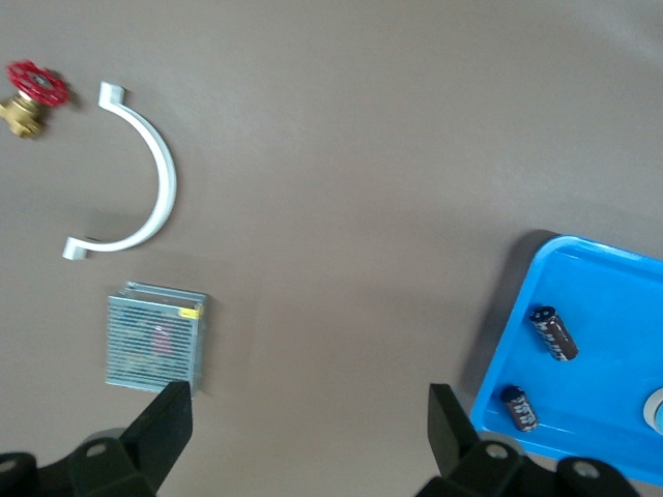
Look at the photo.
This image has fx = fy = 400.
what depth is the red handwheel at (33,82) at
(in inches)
15.4 in or so.

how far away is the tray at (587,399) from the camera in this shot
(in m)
0.503 m, roughly.

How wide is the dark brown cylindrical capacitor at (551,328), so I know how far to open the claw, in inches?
About 1.1 in across.

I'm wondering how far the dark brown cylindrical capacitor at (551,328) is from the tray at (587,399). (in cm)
Close to 13.7 cm.

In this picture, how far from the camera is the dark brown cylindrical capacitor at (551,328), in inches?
About 17.7 in.

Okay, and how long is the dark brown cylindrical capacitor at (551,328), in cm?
I make the dark brown cylindrical capacitor at (551,328) about 6.8 cm.

